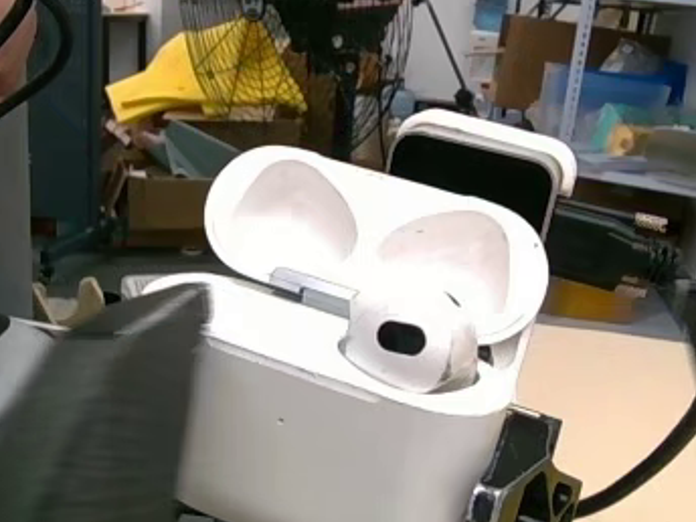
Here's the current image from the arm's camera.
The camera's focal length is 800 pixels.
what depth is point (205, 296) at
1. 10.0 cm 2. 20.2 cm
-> 1.
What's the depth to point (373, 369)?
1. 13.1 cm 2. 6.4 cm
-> 1.
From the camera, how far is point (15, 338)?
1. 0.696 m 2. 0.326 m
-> 2.
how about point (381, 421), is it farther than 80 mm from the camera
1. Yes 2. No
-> 1.
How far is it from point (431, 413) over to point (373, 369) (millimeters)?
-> 12 mm
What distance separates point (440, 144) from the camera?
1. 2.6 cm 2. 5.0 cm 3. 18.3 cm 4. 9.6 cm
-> 3.
